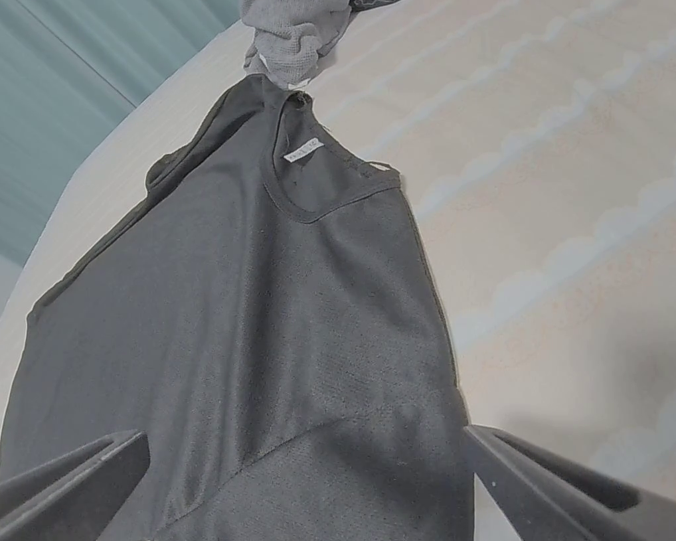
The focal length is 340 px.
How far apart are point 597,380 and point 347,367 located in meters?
0.107

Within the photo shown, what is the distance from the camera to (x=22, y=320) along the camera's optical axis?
1.816 feet

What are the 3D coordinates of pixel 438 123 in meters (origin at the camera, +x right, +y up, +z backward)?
(0.071, 0.101, -0.226)

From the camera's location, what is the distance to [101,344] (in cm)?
29.9

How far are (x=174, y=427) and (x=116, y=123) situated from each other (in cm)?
180.3

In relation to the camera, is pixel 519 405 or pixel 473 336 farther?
pixel 473 336

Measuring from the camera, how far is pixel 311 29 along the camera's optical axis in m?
0.352

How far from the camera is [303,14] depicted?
1.176ft

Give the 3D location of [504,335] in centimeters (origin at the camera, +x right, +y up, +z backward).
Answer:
(7.1, -2.7, -14.0)

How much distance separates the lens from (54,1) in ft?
3.024

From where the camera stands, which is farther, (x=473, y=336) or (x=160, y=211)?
(x=160, y=211)

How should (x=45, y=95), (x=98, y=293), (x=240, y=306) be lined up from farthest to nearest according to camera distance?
(x=45, y=95) > (x=98, y=293) > (x=240, y=306)

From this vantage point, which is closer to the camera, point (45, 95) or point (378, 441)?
point (378, 441)

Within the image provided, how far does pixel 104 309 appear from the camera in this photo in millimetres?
334

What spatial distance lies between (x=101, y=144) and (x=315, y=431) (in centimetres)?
148.2

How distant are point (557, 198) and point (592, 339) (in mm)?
72

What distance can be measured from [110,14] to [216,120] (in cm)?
141.2

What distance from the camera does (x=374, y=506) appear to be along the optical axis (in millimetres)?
122

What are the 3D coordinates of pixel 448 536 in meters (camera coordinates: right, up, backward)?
(0.043, -0.096, -0.105)

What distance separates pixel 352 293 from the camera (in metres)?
0.187

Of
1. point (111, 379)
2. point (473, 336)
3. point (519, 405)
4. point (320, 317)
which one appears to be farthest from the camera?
point (111, 379)

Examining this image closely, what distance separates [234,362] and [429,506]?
12.6 centimetres

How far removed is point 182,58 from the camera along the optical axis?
130.9cm
